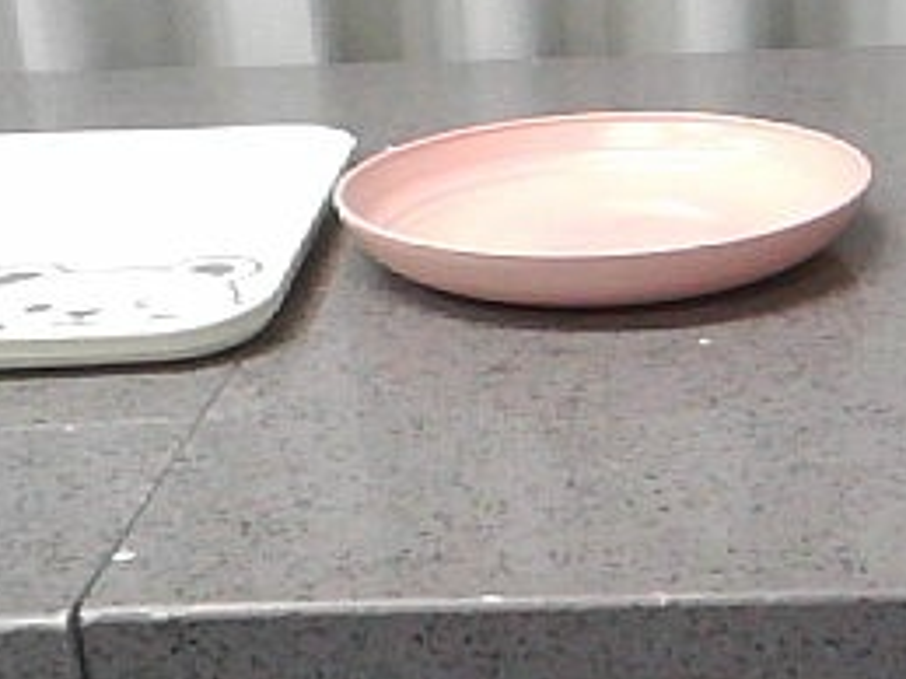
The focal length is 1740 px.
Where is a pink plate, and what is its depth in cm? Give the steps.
Location: (554, 211)
Edges: (337, 210), (855, 210)
Apparent span = 855 − 337 = 518 px
Physical span ≈ 18.4 cm
Depth = focal length × physical span ÷ apparent span = 1740 × 18.4 ÷ 518 = 61.8 cm
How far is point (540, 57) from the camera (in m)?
1.002
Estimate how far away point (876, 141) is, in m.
0.774
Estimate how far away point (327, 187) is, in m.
0.676
